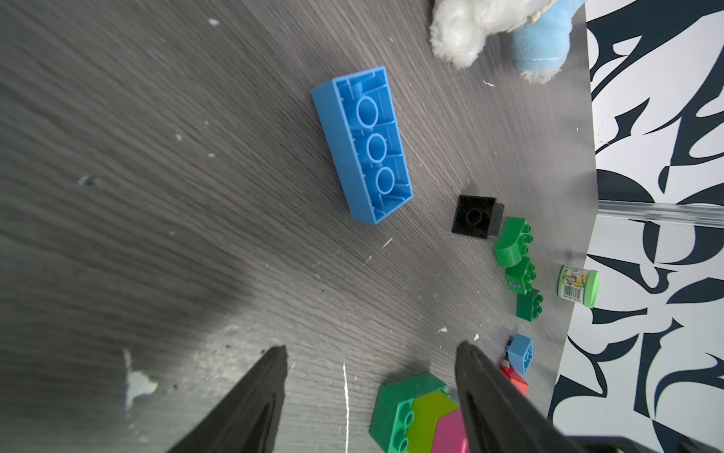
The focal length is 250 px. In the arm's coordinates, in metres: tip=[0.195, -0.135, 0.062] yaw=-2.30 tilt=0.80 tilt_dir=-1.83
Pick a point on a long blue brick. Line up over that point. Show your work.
Long blue brick: pixel (362, 144)
Going straight down, the gripper lands at: (303, 311)
Offset right in the picture ≈ 0.021 m
Offset up in the picture ≈ 0.080 m
Picture right, in the arm's axes = (cos(yaw), sin(yaw)) = (cos(-2.30), sin(-2.30)) = (-0.666, -0.746)
Picture up, in the arm's axes = (-sin(yaw), cos(yaw)) = (0.746, -0.666)
Move = offset right × picture right + offset up × picture up = 0.021 × (-0.666, -0.746) + 0.080 × (0.746, -0.666) = (0.046, -0.069) m
Goal = tip + move = (0.195, -0.135) + (0.046, -0.069) = (0.241, -0.204) m
Distance to move = √(0.046² + (-0.069)²) = 0.083 m
Already lined up (within 0.02 m)? 0.083 ≥ 0.02, so no
